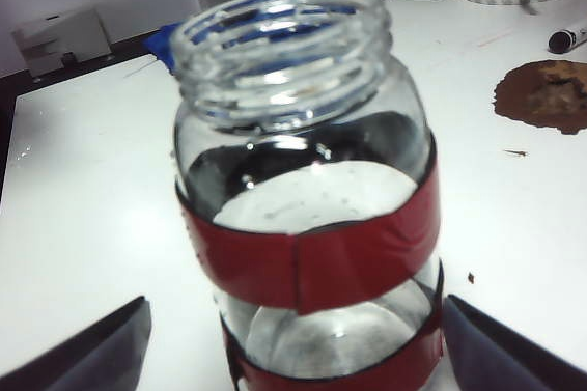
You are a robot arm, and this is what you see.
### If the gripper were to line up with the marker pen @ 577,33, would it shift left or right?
right

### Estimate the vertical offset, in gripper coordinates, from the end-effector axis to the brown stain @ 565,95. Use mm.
down by 28

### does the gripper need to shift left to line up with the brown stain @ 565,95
no

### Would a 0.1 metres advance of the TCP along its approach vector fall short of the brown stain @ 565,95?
yes

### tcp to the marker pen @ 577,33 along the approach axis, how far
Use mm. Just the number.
300

